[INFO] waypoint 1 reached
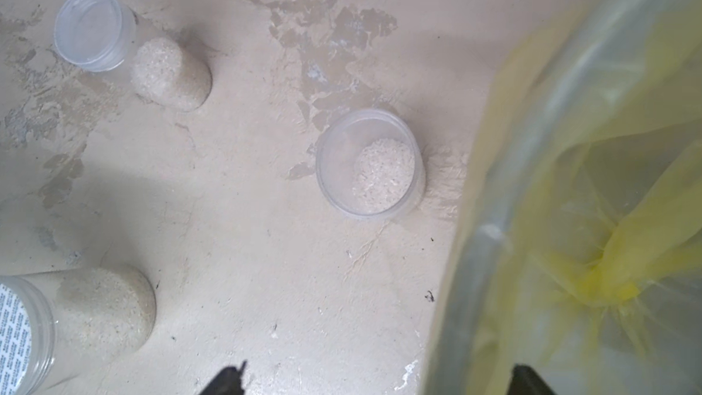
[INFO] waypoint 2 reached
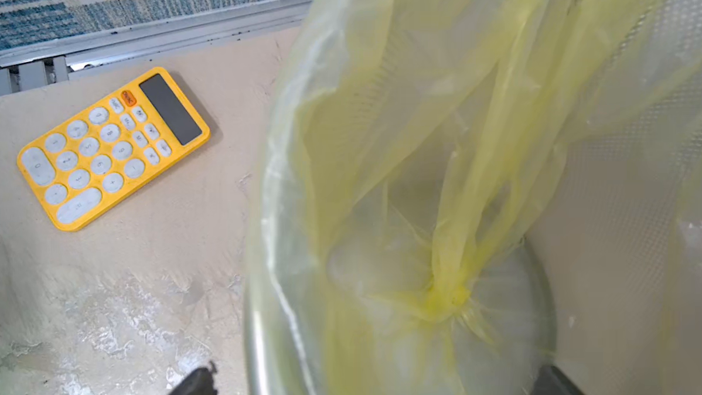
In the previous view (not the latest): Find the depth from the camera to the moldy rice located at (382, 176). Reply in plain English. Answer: The moldy rice located at (382, 176) has a depth from the camera of 24.5 centimeters.
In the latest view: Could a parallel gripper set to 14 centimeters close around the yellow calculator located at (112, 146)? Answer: yes
